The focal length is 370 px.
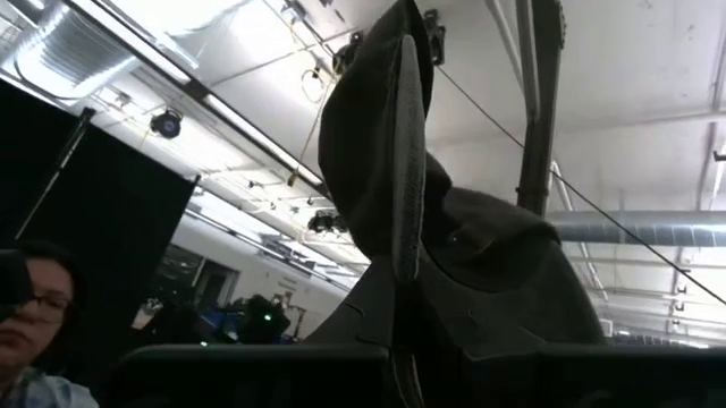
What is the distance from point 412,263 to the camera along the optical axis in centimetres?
9.5

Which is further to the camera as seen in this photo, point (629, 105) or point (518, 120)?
point (518, 120)

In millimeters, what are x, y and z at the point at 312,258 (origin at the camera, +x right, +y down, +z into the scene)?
(-657, 681, 4700)

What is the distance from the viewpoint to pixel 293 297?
4567 millimetres

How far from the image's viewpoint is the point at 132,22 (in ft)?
6.786

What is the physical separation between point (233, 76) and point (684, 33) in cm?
269.9

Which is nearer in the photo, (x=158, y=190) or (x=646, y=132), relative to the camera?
(x=158, y=190)

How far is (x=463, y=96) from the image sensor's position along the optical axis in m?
2.427

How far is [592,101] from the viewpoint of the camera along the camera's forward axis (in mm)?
2228

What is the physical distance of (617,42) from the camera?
1.877 meters

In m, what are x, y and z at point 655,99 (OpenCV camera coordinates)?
(1.683, -0.616, 2.107)

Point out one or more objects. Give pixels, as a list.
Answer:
- fabric (391, 149)

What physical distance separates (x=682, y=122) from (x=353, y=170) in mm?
2864

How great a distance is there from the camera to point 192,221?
4.416 metres

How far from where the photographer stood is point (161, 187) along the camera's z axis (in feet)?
5.408

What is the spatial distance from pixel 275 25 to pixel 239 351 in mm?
2509

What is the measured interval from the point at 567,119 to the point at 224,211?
3.802 metres

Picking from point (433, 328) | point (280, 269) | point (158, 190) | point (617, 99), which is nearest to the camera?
point (433, 328)
